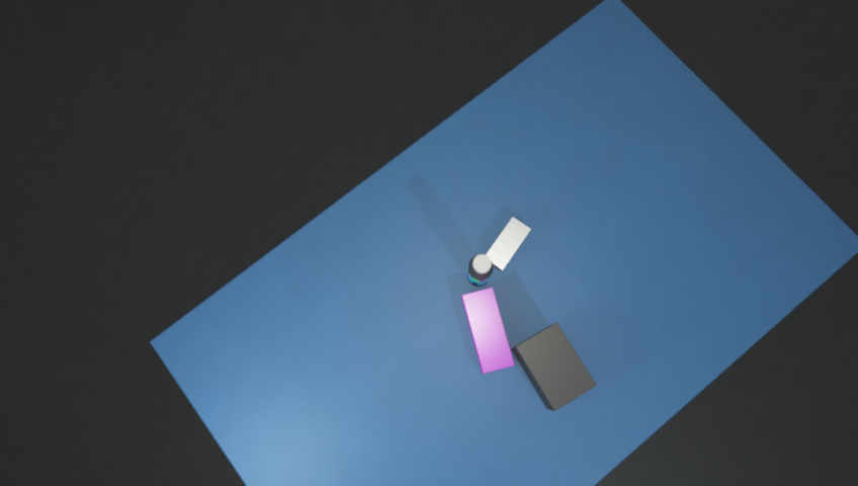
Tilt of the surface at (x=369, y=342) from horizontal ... 0°
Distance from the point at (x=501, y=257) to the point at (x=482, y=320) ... 12.0 cm
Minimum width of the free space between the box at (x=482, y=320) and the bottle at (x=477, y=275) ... 1.1 cm
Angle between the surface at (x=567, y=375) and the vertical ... 90°
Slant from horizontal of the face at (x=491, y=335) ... 0°
